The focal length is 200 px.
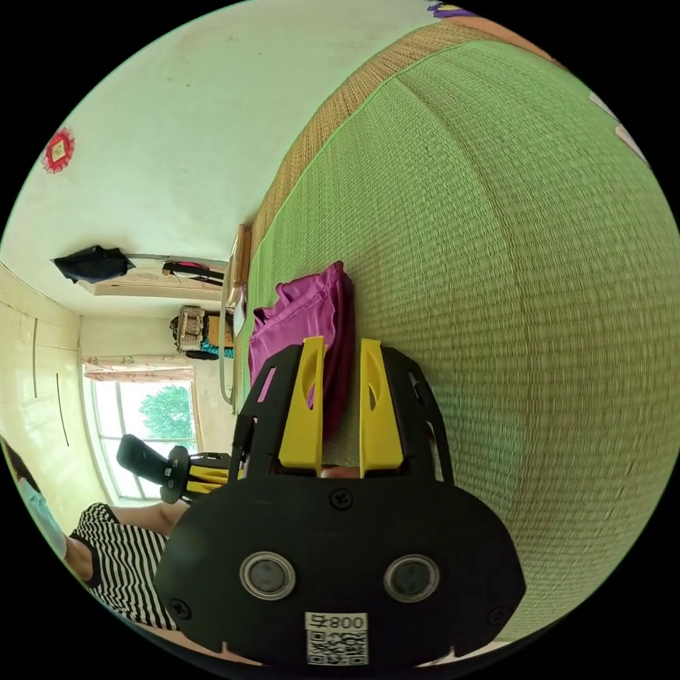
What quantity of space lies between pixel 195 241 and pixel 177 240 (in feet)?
0.339

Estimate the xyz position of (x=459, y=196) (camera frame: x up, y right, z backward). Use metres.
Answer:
(0.098, 0.081, -0.101)

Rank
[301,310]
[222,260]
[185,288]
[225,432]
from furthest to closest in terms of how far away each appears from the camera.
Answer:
[225,432], [185,288], [222,260], [301,310]

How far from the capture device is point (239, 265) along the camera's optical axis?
2.380 ft

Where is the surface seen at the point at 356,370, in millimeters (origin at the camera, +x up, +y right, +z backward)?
(-28, 15, -186)

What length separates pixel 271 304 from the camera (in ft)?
1.422

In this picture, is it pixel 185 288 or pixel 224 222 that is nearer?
pixel 224 222

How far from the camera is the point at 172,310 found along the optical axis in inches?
73.21

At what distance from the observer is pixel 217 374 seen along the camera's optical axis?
8.062 ft

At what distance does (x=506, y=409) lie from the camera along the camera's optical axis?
0.266 feet

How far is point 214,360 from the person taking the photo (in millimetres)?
2434

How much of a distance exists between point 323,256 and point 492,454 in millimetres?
266

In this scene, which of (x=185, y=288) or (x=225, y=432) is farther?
(x=225, y=432)

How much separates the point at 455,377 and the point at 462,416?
0.025 m

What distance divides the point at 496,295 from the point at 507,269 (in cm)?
1.6

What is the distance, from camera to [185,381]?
2210 mm

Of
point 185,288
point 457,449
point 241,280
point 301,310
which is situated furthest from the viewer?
point 185,288

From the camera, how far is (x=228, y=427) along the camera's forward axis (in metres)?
2.475

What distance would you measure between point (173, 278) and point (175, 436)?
90.27 inches

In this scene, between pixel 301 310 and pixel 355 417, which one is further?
pixel 301 310

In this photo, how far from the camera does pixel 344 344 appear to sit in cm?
18.8

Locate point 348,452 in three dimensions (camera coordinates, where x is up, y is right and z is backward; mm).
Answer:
(-115, 9, -186)

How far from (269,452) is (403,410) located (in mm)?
53
